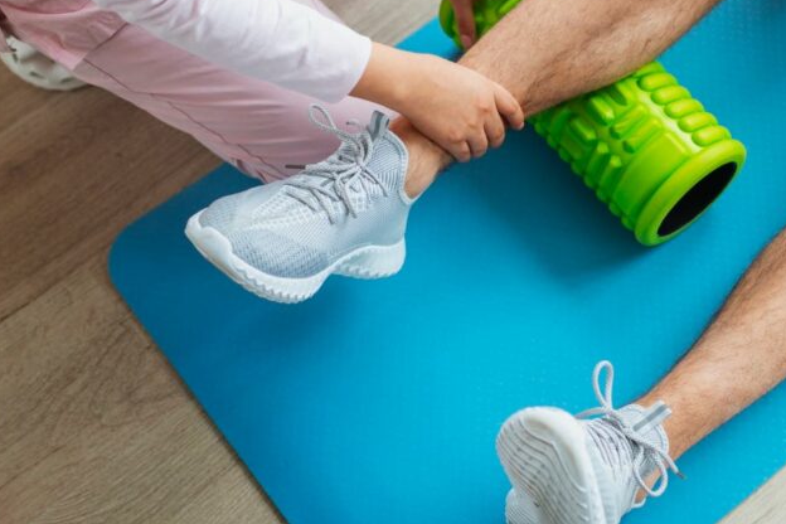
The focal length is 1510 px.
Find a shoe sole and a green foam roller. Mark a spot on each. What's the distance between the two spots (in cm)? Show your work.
Shoe sole: pixel (286, 285), depth ≈ 129.1 cm
Green foam roller: pixel (632, 141), depth ≈ 136.4 cm
Offset in the image plane ≈ 32.9 cm
Depth offset = 136.4 − 129.1 = 7.3 cm
Distance = √(offset in the image plane² + depth offset²) = √(32.9² + 7.3²) = 33.7 cm
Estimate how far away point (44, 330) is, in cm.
152.9
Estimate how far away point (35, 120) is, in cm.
162.5
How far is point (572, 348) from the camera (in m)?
1.439
